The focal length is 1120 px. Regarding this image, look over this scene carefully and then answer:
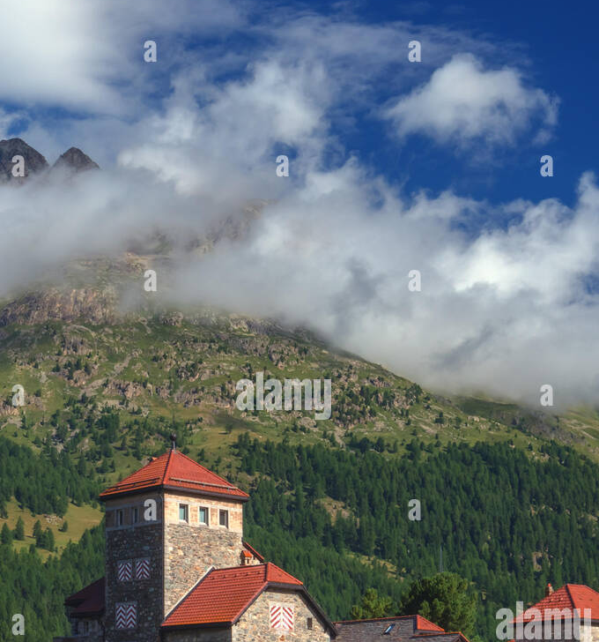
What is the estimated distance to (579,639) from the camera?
76.9 meters

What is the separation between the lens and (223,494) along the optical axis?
218 feet

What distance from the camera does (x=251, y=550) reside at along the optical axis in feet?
251

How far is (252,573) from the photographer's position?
2399 inches

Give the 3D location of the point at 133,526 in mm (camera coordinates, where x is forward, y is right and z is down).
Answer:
(64898, -9735, 12094)

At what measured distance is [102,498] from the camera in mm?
64922

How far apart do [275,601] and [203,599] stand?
406 centimetres

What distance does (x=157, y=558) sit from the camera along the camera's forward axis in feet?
207

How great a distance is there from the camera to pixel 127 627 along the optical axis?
209 feet

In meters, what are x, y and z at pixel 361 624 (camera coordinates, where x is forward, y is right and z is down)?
(77.26, 4.37, 21.33)

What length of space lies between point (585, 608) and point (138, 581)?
1313 inches

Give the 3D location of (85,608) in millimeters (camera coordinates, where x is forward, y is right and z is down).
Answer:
(72353, -14134, 18907)

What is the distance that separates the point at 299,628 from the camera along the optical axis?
61.4 meters

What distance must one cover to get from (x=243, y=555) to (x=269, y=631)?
1145 centimetres

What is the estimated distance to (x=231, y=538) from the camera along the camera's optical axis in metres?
66.6
